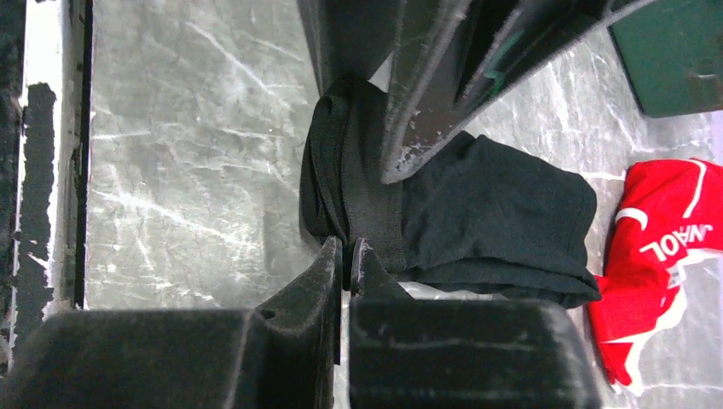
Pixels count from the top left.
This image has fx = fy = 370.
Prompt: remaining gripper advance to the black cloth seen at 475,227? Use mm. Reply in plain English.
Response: Counting only the direction the gripper points, the black cloth seen at 475,227 is ahead of the jaw tips by 41 millimeters.

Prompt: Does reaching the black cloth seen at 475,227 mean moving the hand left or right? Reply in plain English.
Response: The black cloth seen at 475,227 is positioned to the gripper's right.

